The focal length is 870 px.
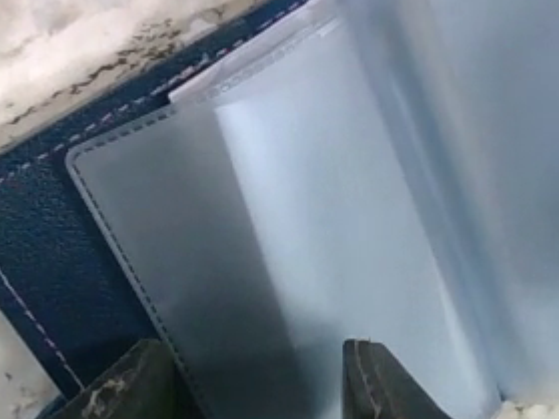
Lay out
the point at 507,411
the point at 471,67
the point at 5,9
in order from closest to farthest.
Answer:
1. the point at 5,9
2. the point at 471,67
3. the point at 507,411

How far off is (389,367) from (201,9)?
68mm

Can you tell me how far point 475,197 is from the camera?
0.16 m

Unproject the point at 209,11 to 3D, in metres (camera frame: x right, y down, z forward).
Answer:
(-0.012, -0.033, 0.148)

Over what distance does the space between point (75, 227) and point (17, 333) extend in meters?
0.02

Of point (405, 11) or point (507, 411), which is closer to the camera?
point (405, 11)

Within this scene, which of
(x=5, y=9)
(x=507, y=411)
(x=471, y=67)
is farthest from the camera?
(x=507, y=411)

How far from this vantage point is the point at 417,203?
16.1cm

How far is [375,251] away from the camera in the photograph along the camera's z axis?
159 mm

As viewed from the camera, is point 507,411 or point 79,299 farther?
point 507,411

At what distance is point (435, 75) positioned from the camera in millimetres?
154

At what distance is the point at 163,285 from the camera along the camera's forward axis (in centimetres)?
14.9

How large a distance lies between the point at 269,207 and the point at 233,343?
26mm

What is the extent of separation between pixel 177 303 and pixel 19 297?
2.6 cm

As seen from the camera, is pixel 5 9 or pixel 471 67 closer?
pixel 5 9

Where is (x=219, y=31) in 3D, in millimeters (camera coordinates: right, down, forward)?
(-10, -30, 149)

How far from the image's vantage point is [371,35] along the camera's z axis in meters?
0.15

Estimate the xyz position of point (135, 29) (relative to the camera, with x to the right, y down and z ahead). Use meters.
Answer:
(-0.024, -0.030, 0.145)

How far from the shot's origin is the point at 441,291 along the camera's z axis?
0.17 metres

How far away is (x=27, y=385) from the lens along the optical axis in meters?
0.15

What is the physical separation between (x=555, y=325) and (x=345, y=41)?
0.08 metres

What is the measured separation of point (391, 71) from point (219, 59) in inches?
1.21

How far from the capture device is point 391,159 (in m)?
0.16
